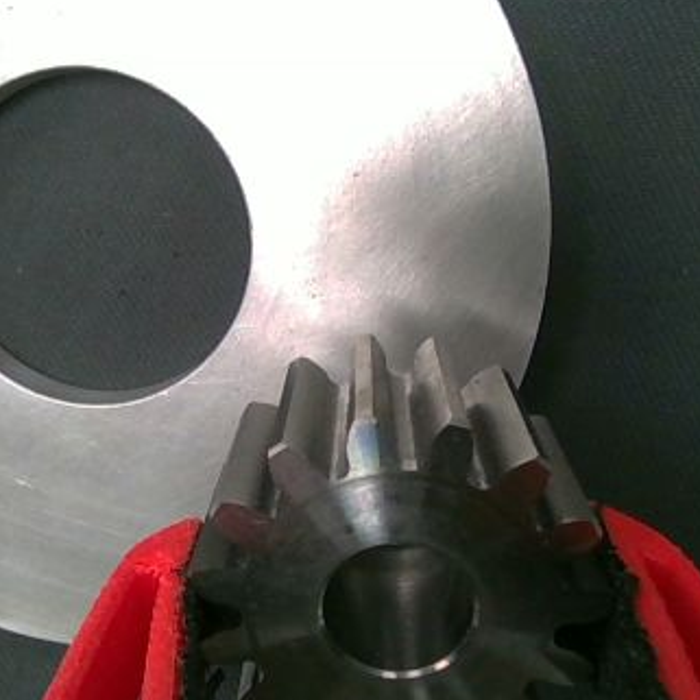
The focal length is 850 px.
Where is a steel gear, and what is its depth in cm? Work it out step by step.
Location: (395, 563)
Edges: (215, 496), (603, 616)
Size in pixels = sqrt((603 - 215)^2 + (616 - 496)^2) = 406 px
Actual size ≈ 3.9 cm
Distance = focal length * actual size / size in pixels = 850 * 3.9 / 406 = 8.2 cm
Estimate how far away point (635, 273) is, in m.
0.124
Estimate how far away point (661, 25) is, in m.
0.115
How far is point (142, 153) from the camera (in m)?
0.124
